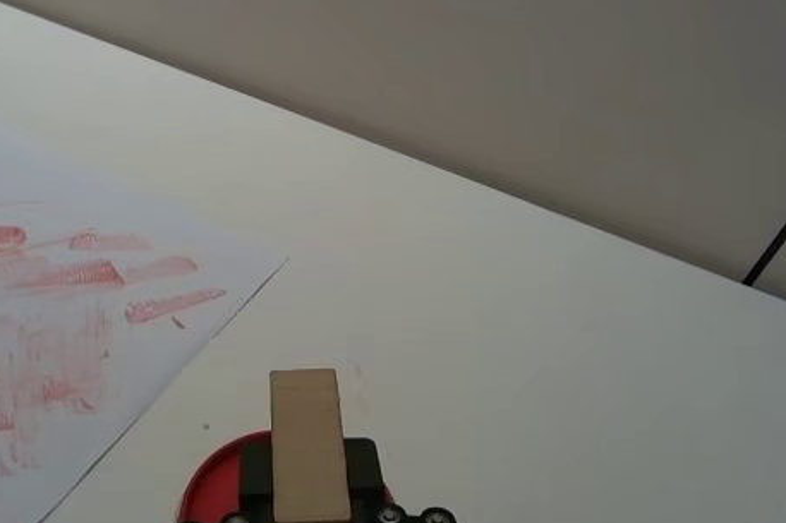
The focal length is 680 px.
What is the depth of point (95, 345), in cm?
24.3
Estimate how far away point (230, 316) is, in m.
0.264
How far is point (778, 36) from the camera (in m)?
0.306
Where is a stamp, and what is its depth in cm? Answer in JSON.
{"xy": [308, 465], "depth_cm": 15.5}
